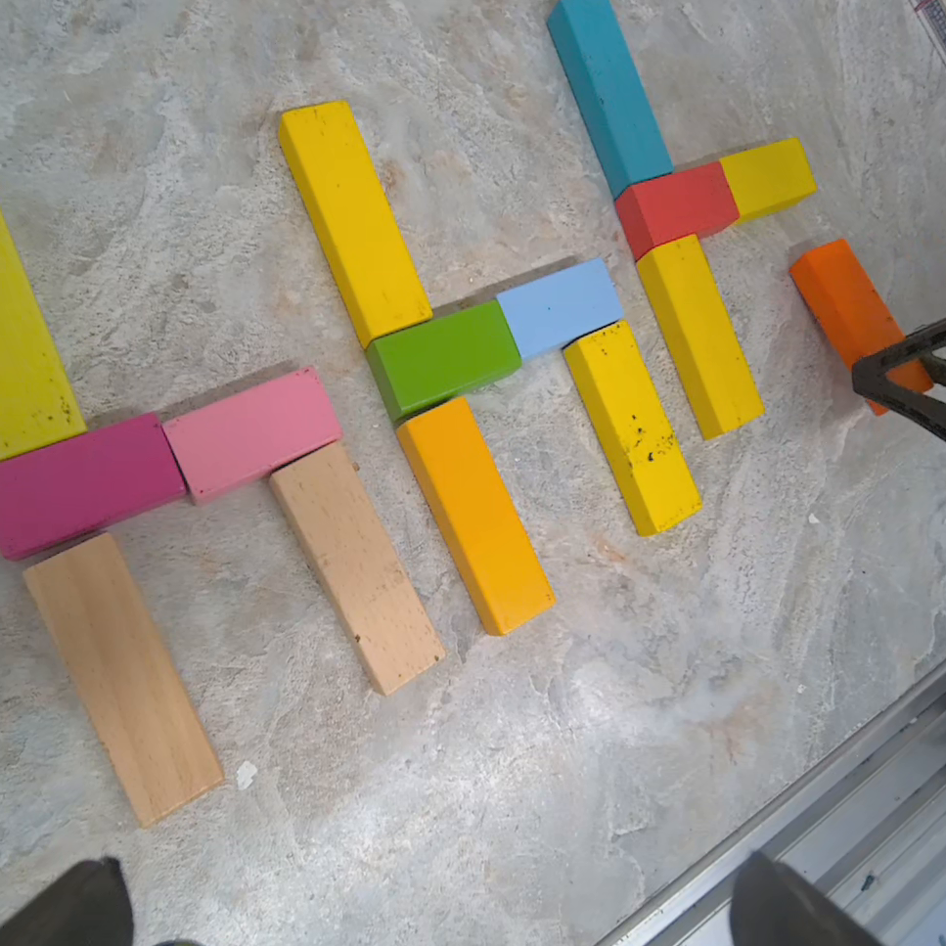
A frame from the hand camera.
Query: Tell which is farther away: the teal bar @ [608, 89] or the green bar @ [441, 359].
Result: That would be the teal bar.
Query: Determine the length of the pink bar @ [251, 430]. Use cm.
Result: That's around 6.0 cm.
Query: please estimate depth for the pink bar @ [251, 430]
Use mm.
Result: Approximately 246 mm.
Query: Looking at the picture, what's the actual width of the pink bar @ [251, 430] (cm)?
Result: Around 3.0 cm across.
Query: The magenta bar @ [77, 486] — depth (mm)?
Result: It's 222 mm away.
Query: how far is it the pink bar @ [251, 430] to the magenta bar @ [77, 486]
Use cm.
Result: That's roughly 6.1 cm.
